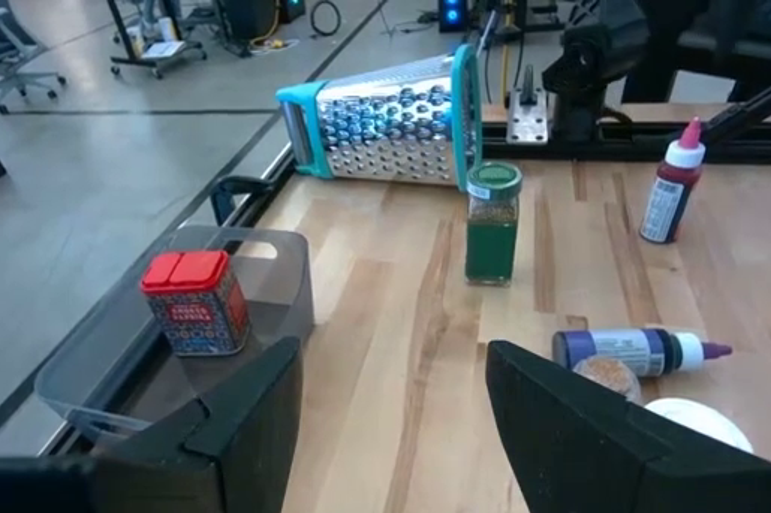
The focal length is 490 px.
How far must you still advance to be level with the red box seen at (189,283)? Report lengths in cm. It's 25.2 centimeters.
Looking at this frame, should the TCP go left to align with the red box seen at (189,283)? Yes.
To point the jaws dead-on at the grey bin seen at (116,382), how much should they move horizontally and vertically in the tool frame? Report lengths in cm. Move the gripper 19.8 centimeters left and 15.6 centimeters down.
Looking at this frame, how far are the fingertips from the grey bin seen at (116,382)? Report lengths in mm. It measures 343 millimeters.
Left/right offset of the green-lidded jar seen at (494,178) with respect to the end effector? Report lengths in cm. That's 10.5 centimeters right.
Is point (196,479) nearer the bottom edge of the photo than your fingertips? Yes.
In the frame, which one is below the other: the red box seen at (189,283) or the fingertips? The fingertips appear below the red box seen at (189,283) in the frame.
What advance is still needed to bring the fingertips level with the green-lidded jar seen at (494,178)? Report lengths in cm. Close to 30.2 centimeters.
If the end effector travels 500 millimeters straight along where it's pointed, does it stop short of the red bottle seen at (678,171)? No.
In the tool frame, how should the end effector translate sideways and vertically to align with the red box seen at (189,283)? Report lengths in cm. The in-plane displacement from the gripper axis to the red box seen at (189,283) amounts to 13.6 centimeters left and 7.9 centimeters down.
